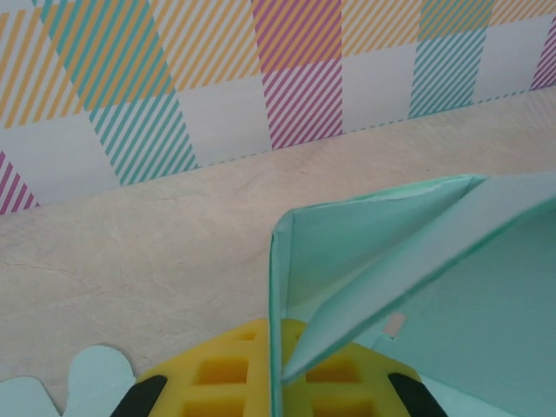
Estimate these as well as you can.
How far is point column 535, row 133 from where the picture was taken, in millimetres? approximately 341mm
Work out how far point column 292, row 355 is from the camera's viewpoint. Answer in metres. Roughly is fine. approximately 0.07m
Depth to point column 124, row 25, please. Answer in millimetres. approximately 291mm
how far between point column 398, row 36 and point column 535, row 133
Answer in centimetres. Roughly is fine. approximately 17cm
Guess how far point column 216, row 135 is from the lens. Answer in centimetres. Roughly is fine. approximately 37cm
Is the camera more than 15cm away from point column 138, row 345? yep
